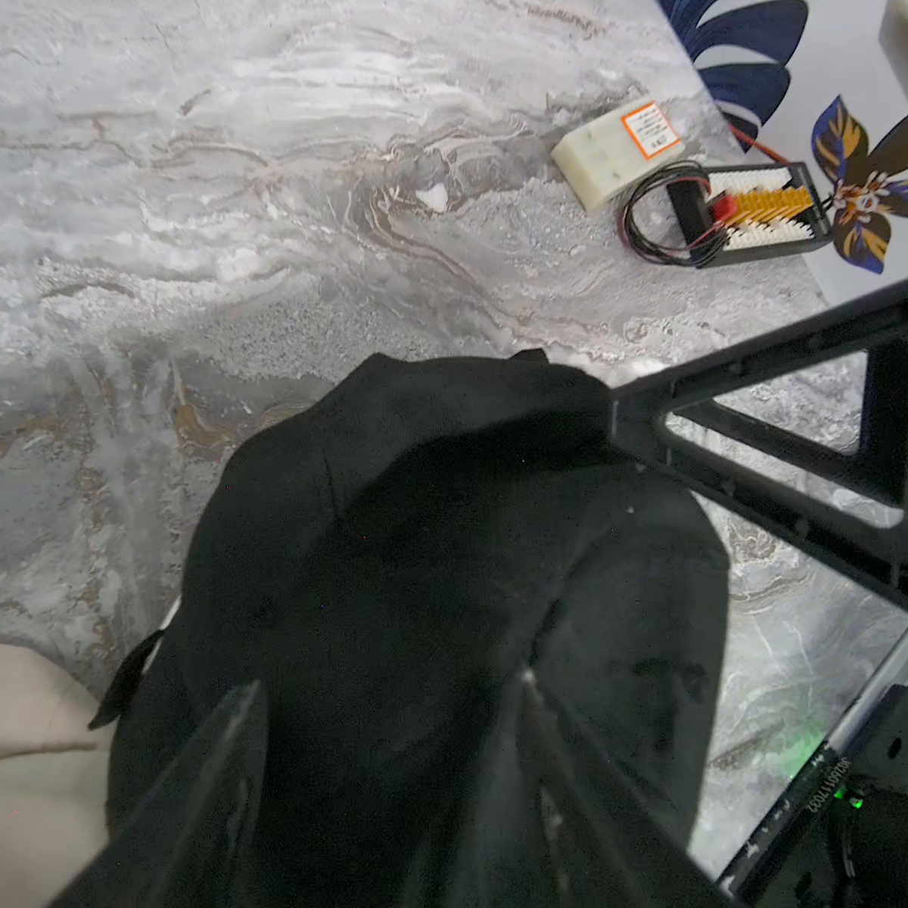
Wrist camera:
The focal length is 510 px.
Prompt: What would it take, sideways and vertically, for the arm to point at the small white tag? No need to be exact. Tell me briefly.
Response: 185 mm right and 105 mm up.

Prompt: What left/right and up/down correction puts the white block at (610,153) dead ahead of the jaws? No need to be exact. Reply in plain English.
Response: 148 mm right and 89 mm up in the gripper's own frame.

Prompt: If the end effector travels 700 mm straight along where it's pointed, does it stop short of the small white tag?
Response: no

Prompt: What's the distance to the white block at (610,153) from the camera position? No need to be exact. Tell me briefly.
Response: About 347 mm.

